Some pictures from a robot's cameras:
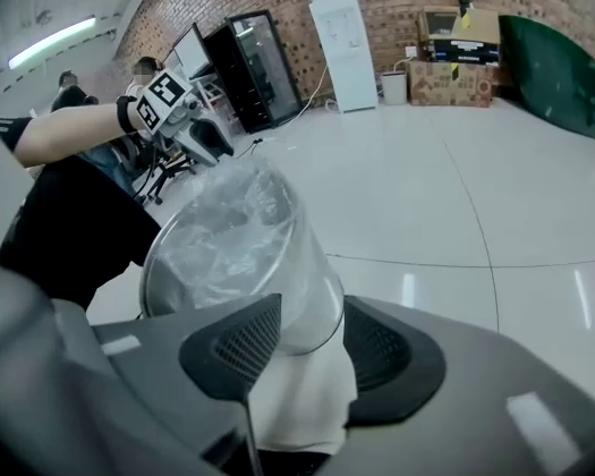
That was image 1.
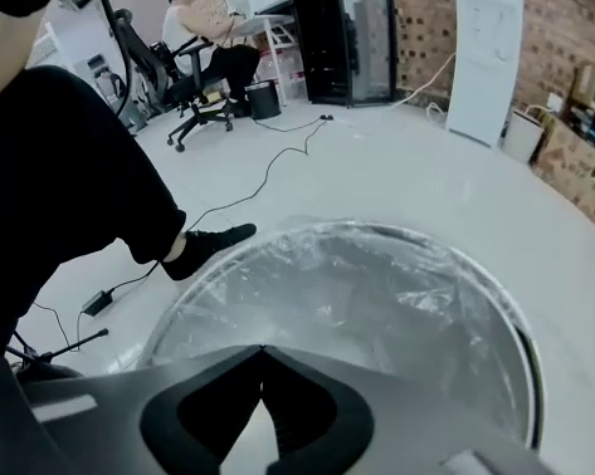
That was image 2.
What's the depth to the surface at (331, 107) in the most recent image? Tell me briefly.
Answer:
Somewhere near 126.6 cm.
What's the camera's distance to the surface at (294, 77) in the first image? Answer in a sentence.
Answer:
It's about 118.7 cm away.
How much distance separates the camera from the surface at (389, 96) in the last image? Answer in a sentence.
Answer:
The surface at (389, 96) in the last image sits about 119.4 cm away.
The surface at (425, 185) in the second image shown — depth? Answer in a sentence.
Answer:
The camera is 60.9 cm from the surface at (425, 185) in the second image shown.
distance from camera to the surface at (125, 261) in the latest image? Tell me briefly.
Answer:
Somewhere near 55.0 cm.
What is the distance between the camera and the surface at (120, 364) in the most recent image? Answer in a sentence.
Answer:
It's 30.7 cm away.
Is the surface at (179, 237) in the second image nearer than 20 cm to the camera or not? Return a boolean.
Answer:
False
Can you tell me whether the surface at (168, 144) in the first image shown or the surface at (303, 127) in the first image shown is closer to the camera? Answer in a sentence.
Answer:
Pretty sure it's the surface at (168, 144) in the first image shown.
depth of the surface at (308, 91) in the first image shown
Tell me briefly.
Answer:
131.8 cm or so.
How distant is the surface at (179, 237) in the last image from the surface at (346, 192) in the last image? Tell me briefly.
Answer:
Roughly 51.1 cm.
